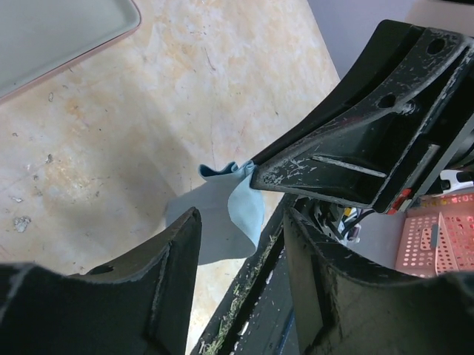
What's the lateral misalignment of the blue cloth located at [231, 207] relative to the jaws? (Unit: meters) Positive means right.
-0.006
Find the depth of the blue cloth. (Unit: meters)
0.150
